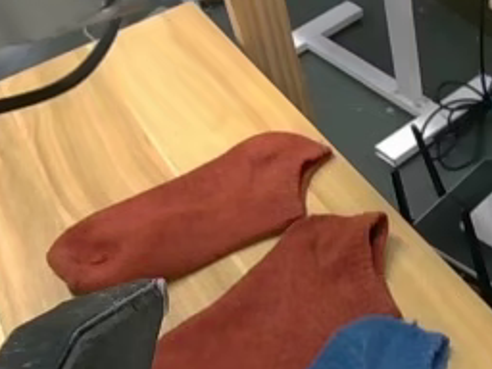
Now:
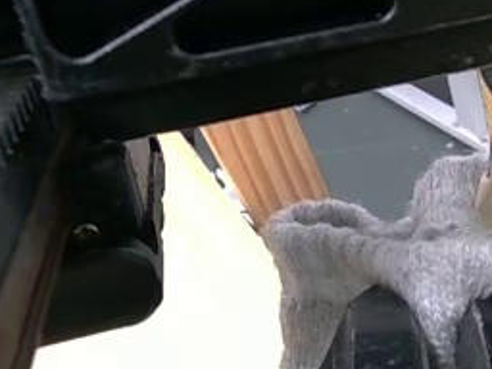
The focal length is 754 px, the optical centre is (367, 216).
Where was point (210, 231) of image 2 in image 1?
[218, 62]
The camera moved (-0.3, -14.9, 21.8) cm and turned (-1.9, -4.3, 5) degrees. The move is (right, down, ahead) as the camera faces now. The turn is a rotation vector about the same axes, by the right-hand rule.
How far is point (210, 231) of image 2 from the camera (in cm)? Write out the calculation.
In image 1: (218, 62)
Lens distortion: small
With the camera's turn undone = (218, 62) rotated by (1.9, 4.3, -5) degrees = (261, 49)
Parallax in y = 49 - 231 = -182 px
Pixels from centre = 49 - 216 = -167 px
Depth = (focal length * move down - pixels from centre * move ahead) / parallax = (754 * (-14.9) - (-167) * 21.8) / (-182) = (-11234.6 - (-3640.6)) / (-182) = -7594 / (-182) = 41.7 cm
